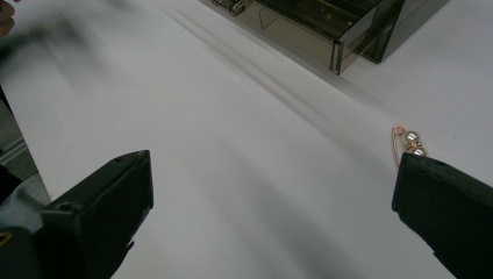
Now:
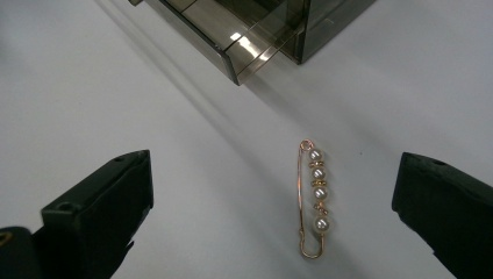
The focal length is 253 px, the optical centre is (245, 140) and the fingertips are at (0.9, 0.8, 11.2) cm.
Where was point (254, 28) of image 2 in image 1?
[356, 23]
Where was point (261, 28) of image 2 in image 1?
[359, 24]
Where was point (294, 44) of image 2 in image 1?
[376, 45]
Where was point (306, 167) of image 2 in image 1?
[402, 149]
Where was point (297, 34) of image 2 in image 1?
[383, 32]
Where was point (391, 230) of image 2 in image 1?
out of view
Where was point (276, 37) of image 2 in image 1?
[365, 36]
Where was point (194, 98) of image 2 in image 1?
[282, 95]
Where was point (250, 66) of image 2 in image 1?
[349, 57]
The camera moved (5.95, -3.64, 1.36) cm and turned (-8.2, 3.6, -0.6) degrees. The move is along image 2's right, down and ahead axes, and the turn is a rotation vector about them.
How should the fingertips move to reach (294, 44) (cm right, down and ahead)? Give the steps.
Same point in image 1: (376, 45)
Lens distortion: small
Without the rotation = (376, 45) rotated by (8.2, -3.6, 0.6) degrees = (365, 6)
Disparity in x = 365 − 294 = 71 px
Pixels from centre = 365 − 245 = 120 px
Depth = (focal length × move right − pixels from centre × move ahead) ÷ disparity = (253 × 5.95 − 120 × 1.36) ÷ 71 = (1505.35 − 163.2) ÷ 71 = 1342.15 ÷ 71 = 18.9 cm
Right of the camera = (x − centre x) × depth ÷ focal length = (294 − 245) × 18.9 ÷ 253 = 3.7 cm
Down from the camera = (y − centre y) × depth ÷ focal length = (44 − 140) × 18.9 ÷ 253 = -7.2 cm
From the fingertips = (right, down, depth) − fingertips = (3.7, -7.2, 18.9) − (0.9, 0.8, 11.2) = (2.8, -8.0, 7.7) cm
Between the fingers? no
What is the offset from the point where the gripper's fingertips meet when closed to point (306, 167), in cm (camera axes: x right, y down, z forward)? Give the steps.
Same point in image 1: (402, 149)
Lens distortion: small
Without the rotation = (402, 149) rotated by (8.2, -3.6, 0.6) degrees = (382, 115)
Disparity in x = 382 − 306 = 76 px
Pixels from centre = 382 − 245 = 137 px
Depth = (focal length × move right − pixels from centre × move ahead) ÷ disparity = (253 × 5.95 − 137 × 1.36) ÷ 76 = (1505.35 − 186.32) ÷ 76 = 1319.03 ÷ 76 = 17.4 cm
Right of the camera = (x − centre x) × depth ÷ focal length = (306 − 245) × 17.4 ÷ 253 = 4.2 cm
Down from the camera = (y − centre y) × depth ÷ focal length = (167 − 140) × 17.4 ÷ 253 = 1.9 cm
From the fingertips = (right, down, depth) − fingertips = (4.2, 1.9, 17.4) − (0.9, 0.8, 11.2) = (3.3, 1.1, 6.2) cm
Between the fingers? no
